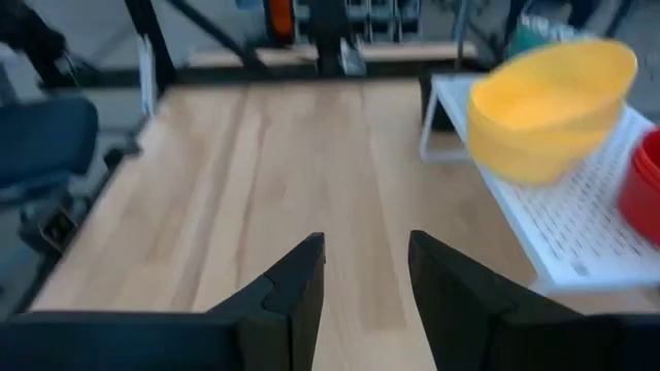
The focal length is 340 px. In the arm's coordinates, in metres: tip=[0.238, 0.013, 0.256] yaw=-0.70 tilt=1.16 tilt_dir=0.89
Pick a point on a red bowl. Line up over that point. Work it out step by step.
Red bowl: at (637, 202)
Where the gripper would land: below the picture
Gap right in the picture ≈ 0.225 m
Gap up in the picture ≈ 0.113 m
Picture right, in the arm's axes = (cos(yaw), sin(yaw)) = (cos(-0.70), sin(-0.70)) = (0.765, -0.644)
Picture up, in the arm's axes = (-sin(yaw), cos(yaw)) = (0.644, 0.765)
Move = gap right × picture right + gap up × picture up = 0.225 × (0.765, -0.644) + 0.113 × (0.644, 0.765) = (0.245, -0.058) m
Goal = tip + move = (0.238, 0.013) + (0.245, -0.058) = (0.483, -0.045) m
Length of the move = √(0.245² + (-0.058)²) = 0.252 m
Lined up before moving (within 0.02 m)? 0.252 ≥ 0.02, so no
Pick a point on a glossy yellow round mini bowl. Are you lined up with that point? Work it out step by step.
Glossy yellow round mini bowl: at (547, 103)
Where the gripper would land: below the picture
Gap right in the picture ≈ 0.187 m
Gap up in the picture ≈ 0.211 m
Picture right, in the arm's axes = (cos(yaw), sin(yaw)) = (cos(-0.70), sin(-0.70)) = (0.765, -0.644)
Picture up, in the arm's axes = (-sin(yaw), cos(yaw)) = (0.644, 0.765)
Move = gap right × picture right + gap up × picture up = 0.187 × (0.765, -0.644) + 0.211 × (0.644, 0.765) = (0.279, 0.041) m
Goal = tip + move = (0.238, 0.013) + (0.279, 0.041) = (0.517, 0.054) m
Length of the move = √(0.279² + 0.041²) = 0.282 m
Lined up (within 0.02 m)? 0.282 ≥ 0.02, so no
